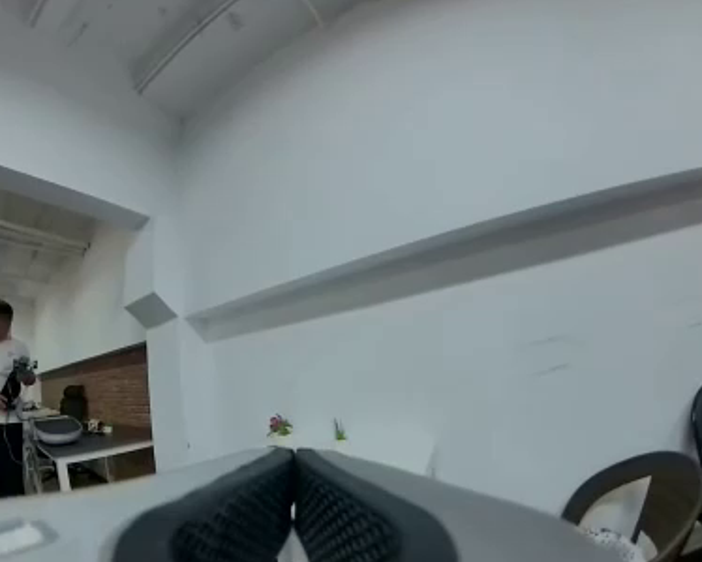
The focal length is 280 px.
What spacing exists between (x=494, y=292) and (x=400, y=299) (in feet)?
1.198

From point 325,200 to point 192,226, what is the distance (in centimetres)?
94.6

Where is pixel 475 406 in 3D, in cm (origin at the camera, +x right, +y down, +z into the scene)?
(48.0, 45.6, 98.7)

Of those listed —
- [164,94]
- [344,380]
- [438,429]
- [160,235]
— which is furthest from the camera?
[164,94]

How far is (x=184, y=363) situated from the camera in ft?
4.554

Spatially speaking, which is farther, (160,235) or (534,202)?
(160,235)

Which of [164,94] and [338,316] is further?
[164,94]

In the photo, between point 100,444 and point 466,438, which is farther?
point 100,444

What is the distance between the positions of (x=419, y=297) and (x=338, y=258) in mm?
362

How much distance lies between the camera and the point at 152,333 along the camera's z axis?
1.533 meters

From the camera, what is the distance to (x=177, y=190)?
174.8 cm

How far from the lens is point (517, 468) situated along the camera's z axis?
0.876 m

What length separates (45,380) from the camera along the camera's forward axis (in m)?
3.177

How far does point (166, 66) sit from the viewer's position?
1.488m

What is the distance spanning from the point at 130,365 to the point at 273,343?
5.572ft

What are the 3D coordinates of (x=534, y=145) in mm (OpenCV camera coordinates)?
(675, -491, 939)

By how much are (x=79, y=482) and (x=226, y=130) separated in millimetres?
4063

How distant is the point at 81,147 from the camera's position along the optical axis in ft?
3.768

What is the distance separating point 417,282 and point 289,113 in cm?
113.9

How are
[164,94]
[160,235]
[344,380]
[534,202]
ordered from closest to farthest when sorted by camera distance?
1. [534,202]
2. [344,380]
3. [160,235]
4. [164,94]

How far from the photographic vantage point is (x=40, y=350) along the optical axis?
10.618 feet

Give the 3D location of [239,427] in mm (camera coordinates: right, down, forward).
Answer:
(-593, 807, 1343)

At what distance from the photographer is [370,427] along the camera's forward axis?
1106 mm
